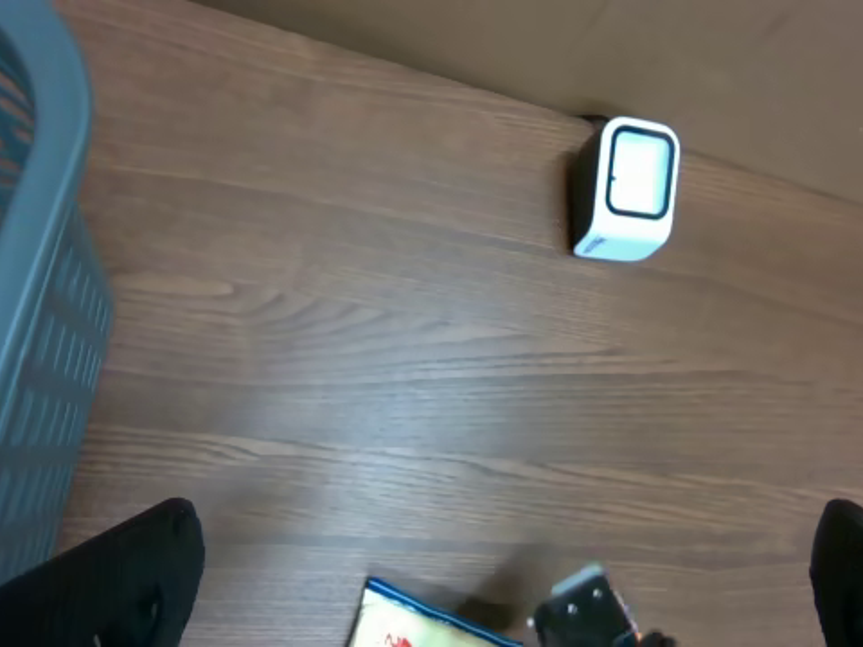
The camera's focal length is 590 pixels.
Question: Would a 0.072 m advance of the TCP along its approach vector fall short of the basket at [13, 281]?
[a] Yes
[b] No
Answer: [a]

Question: Side of the basket with respect to the end effector: left or right?
[a] right
[b] left
Answer: [b]

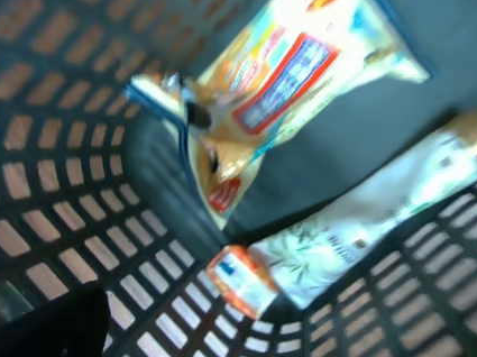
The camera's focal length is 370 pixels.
Question: Would a 0.13 m advance of the TCP along its approach vector fall short of the cream tube?
[a] No
[b] Yes
Answer: [b]

Question: Side of the cream tube with respect to the end effector: left or right?
[a] right
[b] left
Answer: [a]

